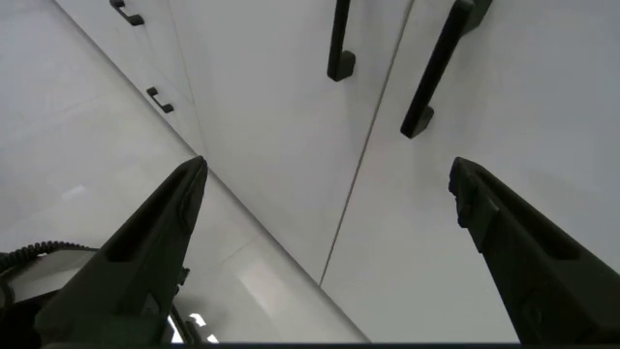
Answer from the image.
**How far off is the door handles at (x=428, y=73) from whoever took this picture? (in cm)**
The camera is 17.6cm from the door handles at (x=428, y=73).

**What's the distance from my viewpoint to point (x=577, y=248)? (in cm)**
Looks like 7.7cm.

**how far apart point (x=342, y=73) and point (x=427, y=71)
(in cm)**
Straight line: 8.8cm.

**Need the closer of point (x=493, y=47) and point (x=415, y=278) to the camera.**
The nearer one is point (x=493, y=47).

